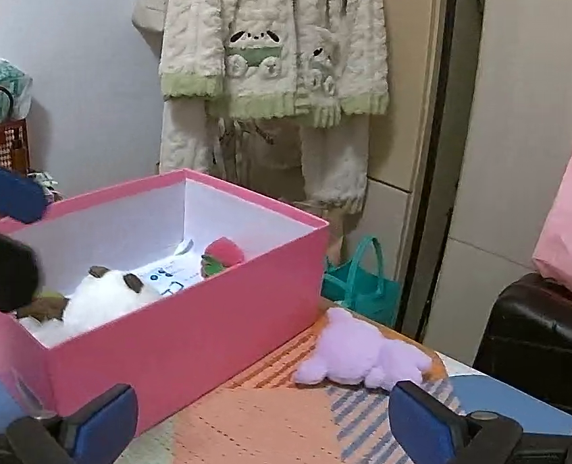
Compared with the fleece robe @ x=277, y=14, is the spot at pixel x=206, y=421 farther from the camera?
nope
Compared with the patchwork cloth @ x=263, y=452, is the lilac plush @ x=365, y=351 farther from the camera?
yep
Compared with the white plush @ x=108, y=294, is the spot at pixel x=510, y=103 farther from the camera?
yep
Compared with the spot at pixel x=493, y=238, is the spot at pixel x=186, y=449 farther from the camera?
nope
Compared with the pink box @ x=196, y=331, is the spot at pixel x=348, y=65 farther from the camera?
yep
Compared with the spot at pixel x=200, y=72, is the spot at pixel x=377, y=411 farther from the camera?
nope
